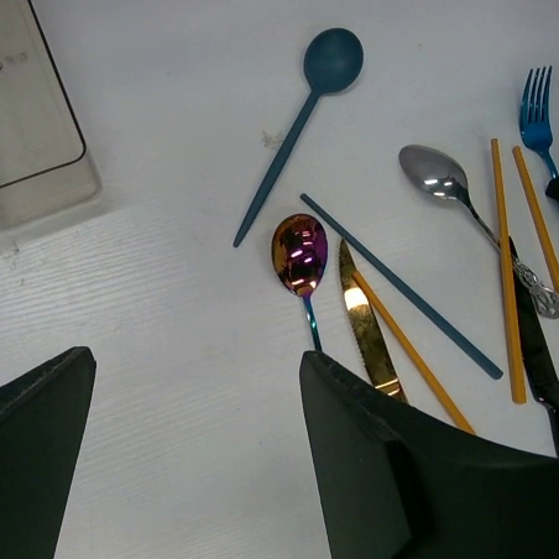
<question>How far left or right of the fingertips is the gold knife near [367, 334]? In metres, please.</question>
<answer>Should be 0.110 metres right.</answer>
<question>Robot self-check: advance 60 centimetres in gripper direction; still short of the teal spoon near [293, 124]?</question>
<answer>no</answer>
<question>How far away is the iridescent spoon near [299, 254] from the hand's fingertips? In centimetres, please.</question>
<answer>Looks like 17.9 centimetres.</answer>
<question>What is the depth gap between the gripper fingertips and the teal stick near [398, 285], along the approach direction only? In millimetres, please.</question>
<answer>Approximately 142 millimetres.</answer>
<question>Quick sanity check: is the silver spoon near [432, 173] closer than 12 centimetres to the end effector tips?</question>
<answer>no</answer>
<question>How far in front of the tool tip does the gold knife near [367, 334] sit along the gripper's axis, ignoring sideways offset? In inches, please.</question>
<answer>About 4.4 inches along the axis.</answer>
